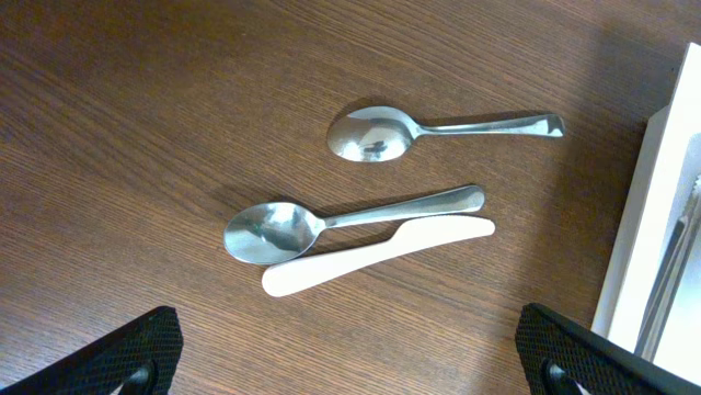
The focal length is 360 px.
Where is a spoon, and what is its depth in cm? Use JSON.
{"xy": [374, 135], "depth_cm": 26.6}
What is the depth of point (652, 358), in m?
0.262
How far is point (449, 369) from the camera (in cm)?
25.7
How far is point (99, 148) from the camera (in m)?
0.255
